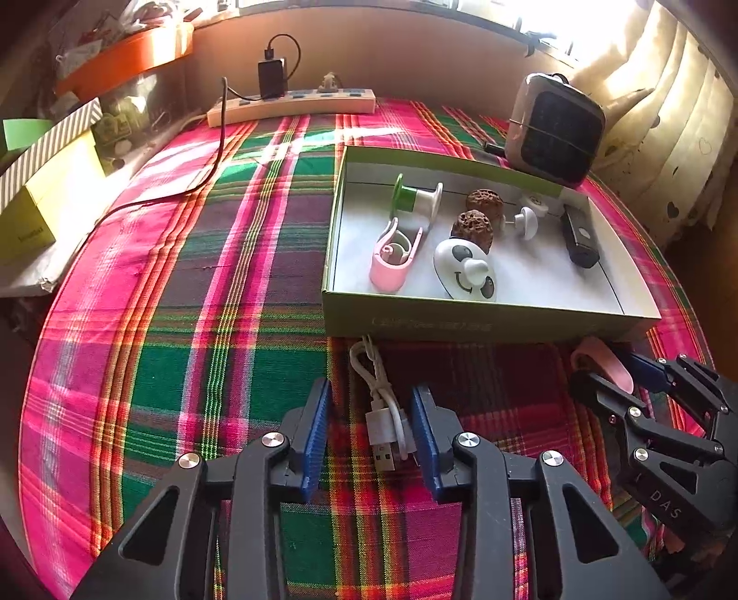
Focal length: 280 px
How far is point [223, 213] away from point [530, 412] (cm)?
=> 24.6 cm.
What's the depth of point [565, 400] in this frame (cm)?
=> 13.0 cm.
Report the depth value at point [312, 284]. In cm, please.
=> 15.9 cm.
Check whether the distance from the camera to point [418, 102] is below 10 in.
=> No.
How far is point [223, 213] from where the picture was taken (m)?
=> 0.192 m.
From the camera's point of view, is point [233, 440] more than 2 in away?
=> Yes.
